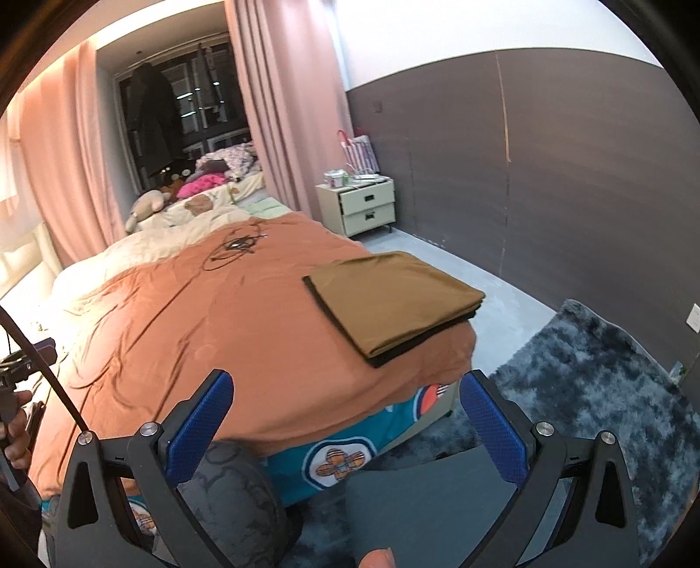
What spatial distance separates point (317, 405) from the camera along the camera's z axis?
0.305m

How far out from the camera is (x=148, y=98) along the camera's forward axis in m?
1.405

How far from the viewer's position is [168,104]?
160.9cm

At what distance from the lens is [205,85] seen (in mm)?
1726

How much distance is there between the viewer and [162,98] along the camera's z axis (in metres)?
1.528
